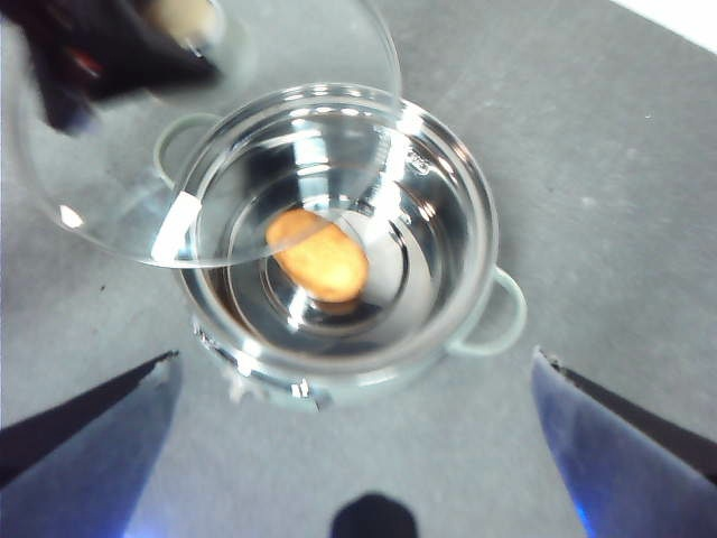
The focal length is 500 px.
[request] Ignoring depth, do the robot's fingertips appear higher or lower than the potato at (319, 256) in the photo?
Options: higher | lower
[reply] lower
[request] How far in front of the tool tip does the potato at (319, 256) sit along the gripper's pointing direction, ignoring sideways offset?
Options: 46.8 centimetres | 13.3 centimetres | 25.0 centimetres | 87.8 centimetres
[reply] 25.0 centimetres
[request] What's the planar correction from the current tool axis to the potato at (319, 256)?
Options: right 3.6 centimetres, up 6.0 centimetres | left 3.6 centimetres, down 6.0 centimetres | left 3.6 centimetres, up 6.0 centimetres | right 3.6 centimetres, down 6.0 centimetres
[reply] left 3.6 centimetres, down 6.0 centimetres
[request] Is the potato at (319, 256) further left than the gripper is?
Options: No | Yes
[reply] Yes
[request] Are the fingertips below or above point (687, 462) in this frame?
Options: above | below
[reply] above
